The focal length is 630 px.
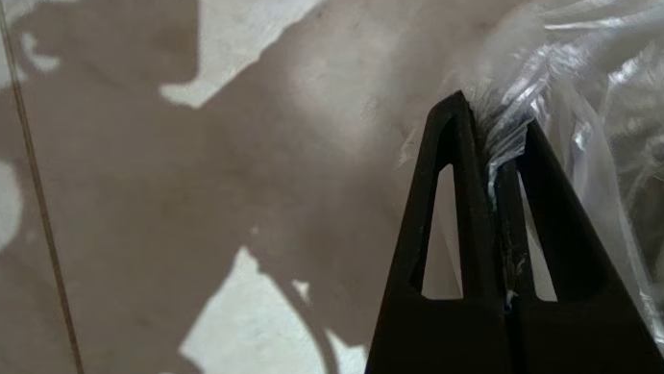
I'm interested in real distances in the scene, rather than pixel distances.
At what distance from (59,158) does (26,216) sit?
3.1 centimetres

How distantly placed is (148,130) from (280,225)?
0.264 feet

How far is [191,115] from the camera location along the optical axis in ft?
1.03

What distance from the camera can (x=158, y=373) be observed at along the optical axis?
0.34 m

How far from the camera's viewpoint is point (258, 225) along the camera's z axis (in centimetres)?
33.3

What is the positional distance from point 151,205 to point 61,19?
95 millimetres

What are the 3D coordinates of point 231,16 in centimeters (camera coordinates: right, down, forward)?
(-4.9, -8.3, 30.8)

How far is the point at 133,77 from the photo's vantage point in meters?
0.31

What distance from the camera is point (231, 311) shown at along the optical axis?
33.7 centimetres

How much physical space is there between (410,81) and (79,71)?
0.525 feet

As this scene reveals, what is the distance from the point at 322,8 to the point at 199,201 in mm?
116

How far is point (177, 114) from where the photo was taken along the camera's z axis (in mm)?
314

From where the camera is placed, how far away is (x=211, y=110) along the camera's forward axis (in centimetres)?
31.7

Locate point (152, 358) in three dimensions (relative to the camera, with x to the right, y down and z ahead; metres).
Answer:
(-0.090, 0.086, 0.336)

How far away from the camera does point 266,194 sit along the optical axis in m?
0.33

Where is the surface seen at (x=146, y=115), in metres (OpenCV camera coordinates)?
(-0.089, -0.035, 0.312)

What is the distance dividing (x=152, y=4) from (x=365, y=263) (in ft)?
0.55

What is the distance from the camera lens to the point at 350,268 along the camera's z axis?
1.123ft
